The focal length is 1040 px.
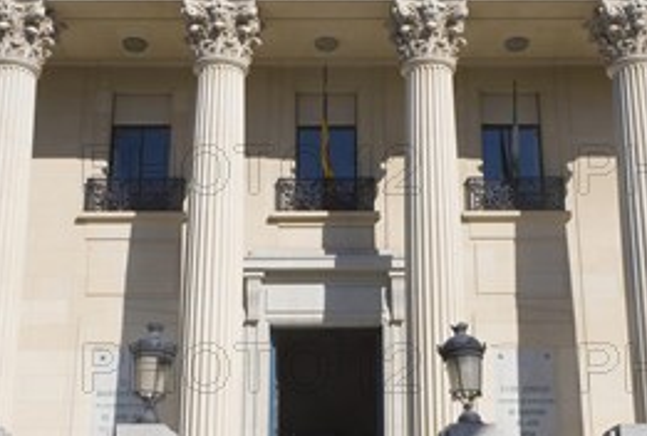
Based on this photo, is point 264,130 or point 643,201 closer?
point 643,201

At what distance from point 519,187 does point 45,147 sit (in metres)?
9.81

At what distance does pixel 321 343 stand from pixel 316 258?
6.70ft

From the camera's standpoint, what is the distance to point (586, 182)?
69.9 feet

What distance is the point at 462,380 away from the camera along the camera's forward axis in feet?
37.7

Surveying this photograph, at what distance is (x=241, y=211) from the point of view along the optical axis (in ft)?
60.9

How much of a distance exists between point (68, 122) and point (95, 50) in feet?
5.32

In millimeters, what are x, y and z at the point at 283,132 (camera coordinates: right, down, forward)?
(-820, -1763, 21599)

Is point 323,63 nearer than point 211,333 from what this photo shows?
No

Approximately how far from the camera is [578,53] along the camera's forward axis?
21.6 m

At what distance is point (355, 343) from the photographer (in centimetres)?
2143

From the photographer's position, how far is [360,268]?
2032cm

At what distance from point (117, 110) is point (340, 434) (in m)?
8.37

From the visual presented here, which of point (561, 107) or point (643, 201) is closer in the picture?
point (643, 201)

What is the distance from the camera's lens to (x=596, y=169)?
21.4 m

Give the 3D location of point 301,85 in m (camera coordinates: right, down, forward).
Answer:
(-0.47, -2.79, 22.06)

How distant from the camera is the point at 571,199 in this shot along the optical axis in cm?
2118

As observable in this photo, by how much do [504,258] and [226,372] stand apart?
657 centimetres

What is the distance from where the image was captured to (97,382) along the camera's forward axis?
65.4 ft

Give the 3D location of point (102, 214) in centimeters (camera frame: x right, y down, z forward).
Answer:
(-444, -7, 2098)

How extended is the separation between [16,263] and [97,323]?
272 cm
